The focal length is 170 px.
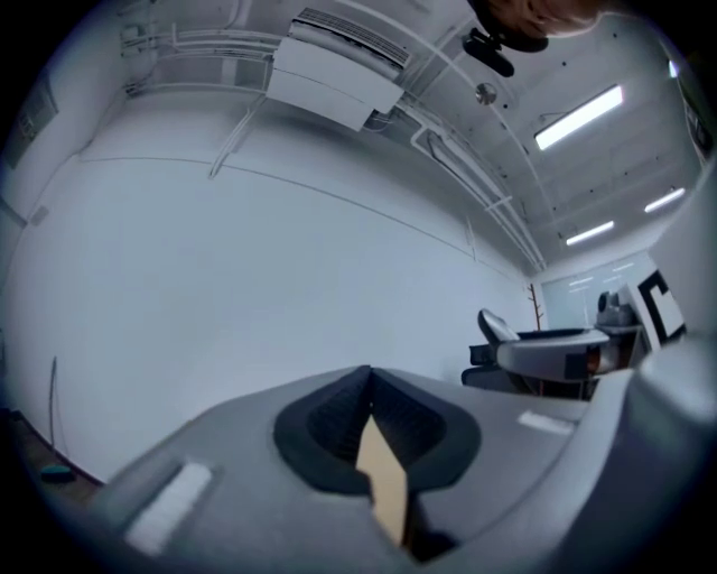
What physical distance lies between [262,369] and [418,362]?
0.92 meters

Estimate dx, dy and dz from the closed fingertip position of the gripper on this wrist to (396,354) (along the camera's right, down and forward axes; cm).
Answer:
(19.5, 37.0, 86.7)

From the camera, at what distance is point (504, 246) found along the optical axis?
101.64 inches

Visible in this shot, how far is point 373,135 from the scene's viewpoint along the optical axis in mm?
1403

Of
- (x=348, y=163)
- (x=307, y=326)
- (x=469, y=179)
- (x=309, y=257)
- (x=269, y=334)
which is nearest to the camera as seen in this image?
(x=269, y=334)

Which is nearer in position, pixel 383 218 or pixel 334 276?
pixel 334 276

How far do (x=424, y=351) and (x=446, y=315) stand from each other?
1.263 ft

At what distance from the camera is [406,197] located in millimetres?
1437

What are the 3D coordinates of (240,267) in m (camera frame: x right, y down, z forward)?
(-0.587, -0.087, 0.706)

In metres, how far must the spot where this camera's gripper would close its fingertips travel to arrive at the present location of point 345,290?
0.83

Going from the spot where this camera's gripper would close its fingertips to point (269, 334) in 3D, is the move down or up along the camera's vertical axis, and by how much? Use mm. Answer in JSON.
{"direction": "down", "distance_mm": 172}

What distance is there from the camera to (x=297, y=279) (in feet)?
2.71

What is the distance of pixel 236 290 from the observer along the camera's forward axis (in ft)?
2.22

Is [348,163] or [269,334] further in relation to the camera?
[348,163]

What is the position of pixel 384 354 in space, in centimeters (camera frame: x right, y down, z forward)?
(12.9, 40.7, 94.4)

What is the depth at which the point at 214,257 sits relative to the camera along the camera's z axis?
653 mm

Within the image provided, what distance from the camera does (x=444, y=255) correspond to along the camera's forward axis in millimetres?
1471

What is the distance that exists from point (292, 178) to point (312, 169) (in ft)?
0.59

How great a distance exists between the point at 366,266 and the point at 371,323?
1.148ft

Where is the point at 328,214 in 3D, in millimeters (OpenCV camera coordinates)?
(-214, -448, 1009)

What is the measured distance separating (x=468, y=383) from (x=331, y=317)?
936mm

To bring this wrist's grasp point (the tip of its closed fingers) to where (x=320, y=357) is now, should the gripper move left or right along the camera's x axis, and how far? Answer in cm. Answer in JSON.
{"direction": "left", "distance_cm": 21.4}

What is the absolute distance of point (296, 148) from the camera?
102.4cm

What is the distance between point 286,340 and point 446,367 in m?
1.15

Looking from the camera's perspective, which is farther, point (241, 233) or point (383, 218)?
point (383, 218)

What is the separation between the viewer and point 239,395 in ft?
1.85

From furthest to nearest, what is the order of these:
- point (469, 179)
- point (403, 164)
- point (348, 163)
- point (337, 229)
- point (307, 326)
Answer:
point (403, 164), point (469, 179), point (348, 163), point (337, 229), point (307, 326)
